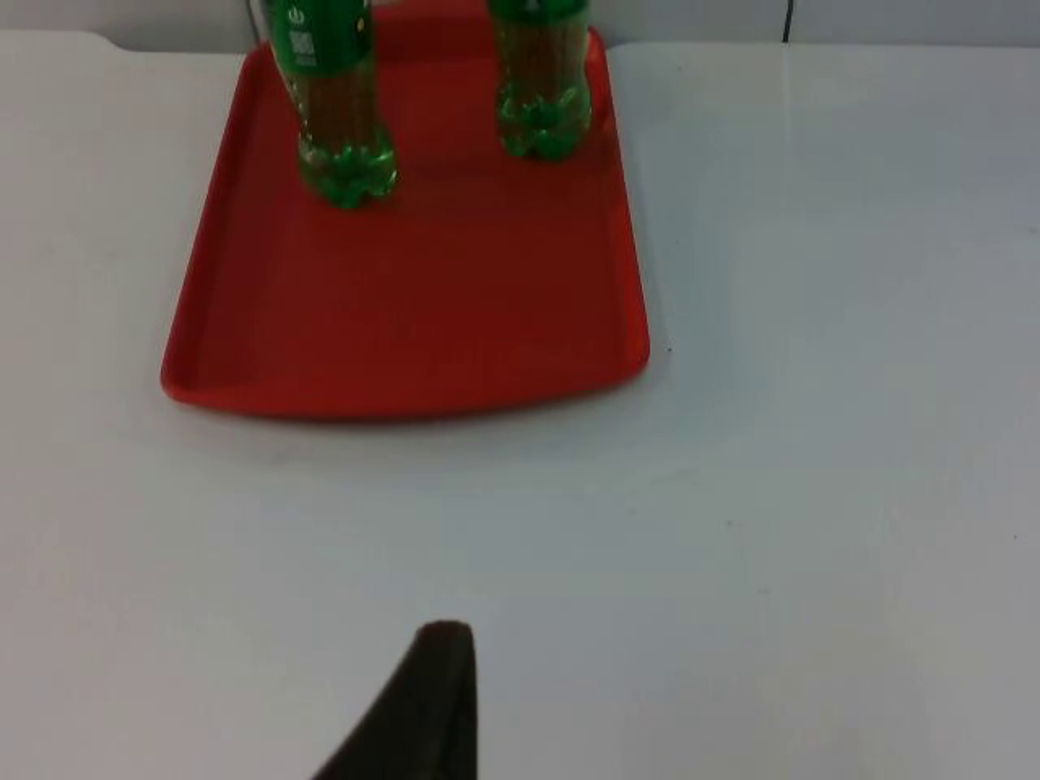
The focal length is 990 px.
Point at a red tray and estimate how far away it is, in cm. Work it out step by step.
Location: (481, 291)
Endpoints: (200, 226), (624, 191)
Apparent size = sqrt((624 - 200)^2 + (226 - 191)^2) = 425 px
True size: about 25.5 cm
Distance = focal length * true size / apparent size = 990 * 25.5 / 425 = 59.4 cm
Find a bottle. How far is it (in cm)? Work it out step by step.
Location: (322, 39)
Endpoints: (294, 106), (375, 93)
Apparent size = sqrt((375 - 294)^2 + (106 - 93)^2) = 82 px
True size: about 4.7 cm
Distance = focal length * true size / apparent size = 990 * 4.7 / 82 = 56.7 cm
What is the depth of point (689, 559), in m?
0.445
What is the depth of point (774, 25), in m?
0.710
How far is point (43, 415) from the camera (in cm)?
52.0
